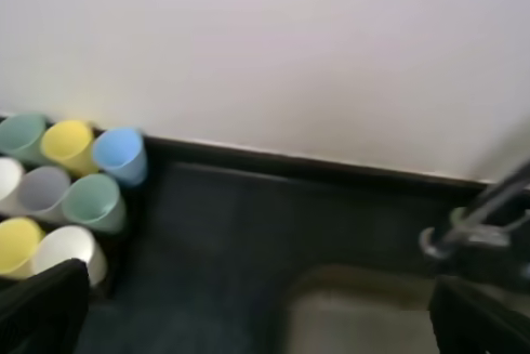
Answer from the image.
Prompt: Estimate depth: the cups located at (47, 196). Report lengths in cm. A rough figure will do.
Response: Estimated at 53 centimetres.

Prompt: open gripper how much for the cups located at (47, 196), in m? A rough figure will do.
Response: That'd be about 0.07 metres.

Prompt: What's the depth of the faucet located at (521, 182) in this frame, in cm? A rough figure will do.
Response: Looks like 41 centimetres.

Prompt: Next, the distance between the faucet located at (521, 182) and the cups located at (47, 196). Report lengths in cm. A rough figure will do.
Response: Looks like 63 centimetres.

